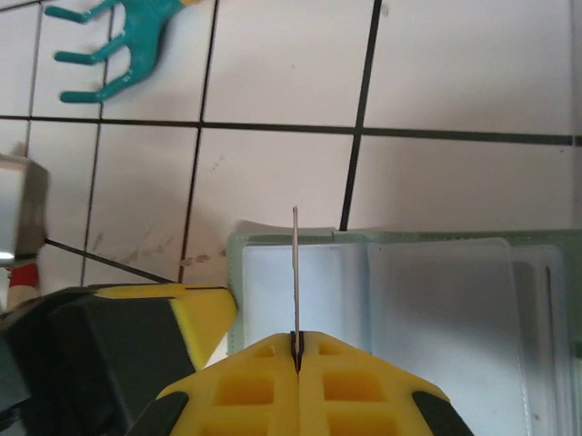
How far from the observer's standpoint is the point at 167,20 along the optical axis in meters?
0.230

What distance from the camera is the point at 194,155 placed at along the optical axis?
0.717 ft

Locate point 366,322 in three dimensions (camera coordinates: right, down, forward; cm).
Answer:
(3.4, 4.6, 16.2)

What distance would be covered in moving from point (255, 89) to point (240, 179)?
5.0 cm

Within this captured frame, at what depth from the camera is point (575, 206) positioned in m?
0.129

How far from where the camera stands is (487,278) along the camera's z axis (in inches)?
5.45

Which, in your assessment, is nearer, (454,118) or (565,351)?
(565,351)

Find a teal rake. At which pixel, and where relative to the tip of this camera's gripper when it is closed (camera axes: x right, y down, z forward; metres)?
(141, 41), offset (-0.099, -0.151, 0.137)

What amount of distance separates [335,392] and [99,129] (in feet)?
0.877

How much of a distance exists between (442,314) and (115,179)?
0.226 m

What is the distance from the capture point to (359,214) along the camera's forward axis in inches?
6.62

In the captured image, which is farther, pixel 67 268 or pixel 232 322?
pixel 67 268

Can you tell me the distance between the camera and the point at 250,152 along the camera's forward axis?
0.198m

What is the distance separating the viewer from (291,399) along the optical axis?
0.061m

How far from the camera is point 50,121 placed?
29.6cm

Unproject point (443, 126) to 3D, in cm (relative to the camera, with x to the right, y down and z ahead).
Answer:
(6.4, -4.0, 15.1)

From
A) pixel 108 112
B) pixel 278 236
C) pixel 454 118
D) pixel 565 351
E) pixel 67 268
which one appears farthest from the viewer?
pixel 67 268

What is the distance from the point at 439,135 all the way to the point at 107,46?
0.759 feet
